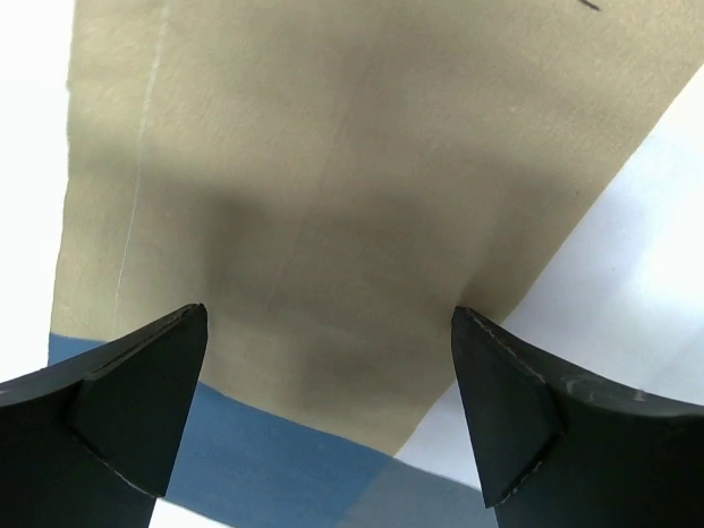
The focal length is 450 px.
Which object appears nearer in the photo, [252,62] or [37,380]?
[37,380]

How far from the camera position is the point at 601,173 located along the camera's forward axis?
4.67 inches

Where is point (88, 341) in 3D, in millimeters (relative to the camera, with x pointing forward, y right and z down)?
(180, -109, 32)

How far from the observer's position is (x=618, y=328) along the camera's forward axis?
14.3 centimetres

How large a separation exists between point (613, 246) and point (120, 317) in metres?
0.17

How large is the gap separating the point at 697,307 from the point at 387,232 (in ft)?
0.32

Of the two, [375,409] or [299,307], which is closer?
[299,307]

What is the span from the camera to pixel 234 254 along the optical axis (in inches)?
5.80

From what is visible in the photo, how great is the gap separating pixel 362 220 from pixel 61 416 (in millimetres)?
89

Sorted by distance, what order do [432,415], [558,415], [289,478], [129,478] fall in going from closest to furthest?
[558,415] < [129,478] < [432,415] < [289,478]

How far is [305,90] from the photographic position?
0.384 ft

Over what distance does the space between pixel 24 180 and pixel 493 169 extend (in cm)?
14.9

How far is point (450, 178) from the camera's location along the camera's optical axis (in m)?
0.12

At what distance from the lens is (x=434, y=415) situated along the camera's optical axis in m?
0.17

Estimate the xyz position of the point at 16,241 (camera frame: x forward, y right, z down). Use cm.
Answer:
(15.8, -12.3, -0.8)

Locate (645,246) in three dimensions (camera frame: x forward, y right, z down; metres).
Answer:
(0.127, 0.084, -0.005)

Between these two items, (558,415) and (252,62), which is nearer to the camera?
(558,415)

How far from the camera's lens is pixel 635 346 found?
145 millimetres

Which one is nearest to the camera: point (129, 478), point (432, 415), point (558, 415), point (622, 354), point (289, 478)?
point (558, 415)

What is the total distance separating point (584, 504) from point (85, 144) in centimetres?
15.5

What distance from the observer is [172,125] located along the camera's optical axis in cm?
12.8

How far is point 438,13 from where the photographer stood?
10.4 cm

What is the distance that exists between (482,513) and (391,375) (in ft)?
0.31
